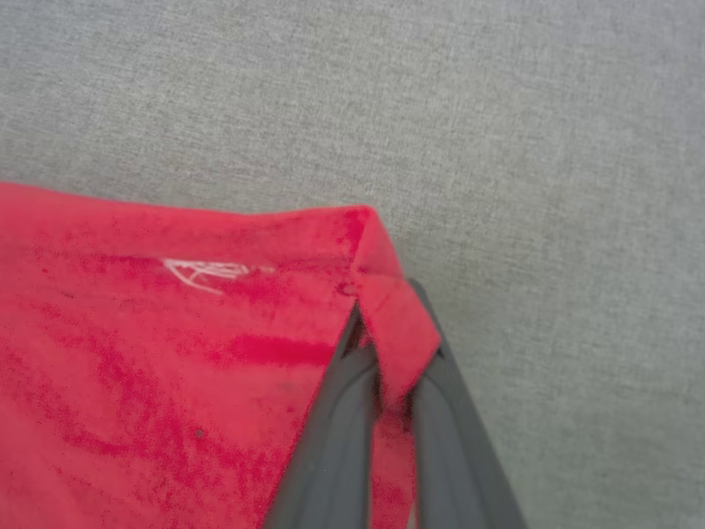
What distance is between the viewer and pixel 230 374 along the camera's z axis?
0.495 feet

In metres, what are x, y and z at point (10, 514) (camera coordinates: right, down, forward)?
(-0.119, 0.087, 0.150)

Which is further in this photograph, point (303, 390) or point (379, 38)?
point (379, 38)

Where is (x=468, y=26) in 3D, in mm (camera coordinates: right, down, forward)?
(49, -100, 177)

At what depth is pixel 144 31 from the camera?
0.18 m

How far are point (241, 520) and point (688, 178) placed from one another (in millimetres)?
209

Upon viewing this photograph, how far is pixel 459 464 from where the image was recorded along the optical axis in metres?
0.06

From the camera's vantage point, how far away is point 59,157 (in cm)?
17.0

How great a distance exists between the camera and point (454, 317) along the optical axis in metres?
0.15

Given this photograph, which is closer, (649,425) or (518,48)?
(649,425)

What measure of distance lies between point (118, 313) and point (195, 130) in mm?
73

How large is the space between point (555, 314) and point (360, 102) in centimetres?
11.0

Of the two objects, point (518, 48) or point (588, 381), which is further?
point (518, 48)

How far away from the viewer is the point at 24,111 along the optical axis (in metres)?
0.17

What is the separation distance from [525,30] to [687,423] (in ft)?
0.55

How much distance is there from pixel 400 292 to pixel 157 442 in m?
0.11

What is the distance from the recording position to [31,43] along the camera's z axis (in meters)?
0.18

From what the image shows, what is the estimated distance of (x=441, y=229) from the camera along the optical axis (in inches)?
6.23

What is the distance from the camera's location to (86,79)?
0.580 ft

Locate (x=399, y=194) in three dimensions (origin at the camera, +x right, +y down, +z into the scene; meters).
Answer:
(0.018, -0.026, 0.161)

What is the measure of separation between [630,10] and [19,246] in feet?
0.87
